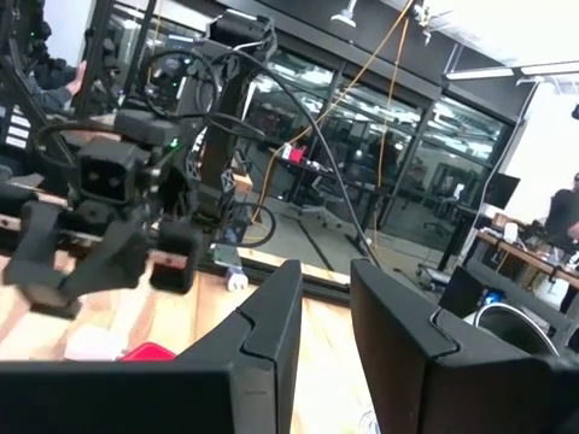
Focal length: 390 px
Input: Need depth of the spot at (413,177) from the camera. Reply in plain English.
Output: From the lens, the spot at (413,177) is about 480 cm away.
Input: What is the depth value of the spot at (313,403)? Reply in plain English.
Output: The camera sees the spot at (313,403) at a depth of 46 cm.
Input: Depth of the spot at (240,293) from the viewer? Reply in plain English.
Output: From the lens, the spot at (240,293) is about 66 cm away.
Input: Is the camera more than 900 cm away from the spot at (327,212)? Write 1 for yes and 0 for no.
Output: 0
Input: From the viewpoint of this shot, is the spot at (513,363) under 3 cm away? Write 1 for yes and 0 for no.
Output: 0
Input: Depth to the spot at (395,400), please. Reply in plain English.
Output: The distance between the lens and the spot at (395,400) is 7 cm.
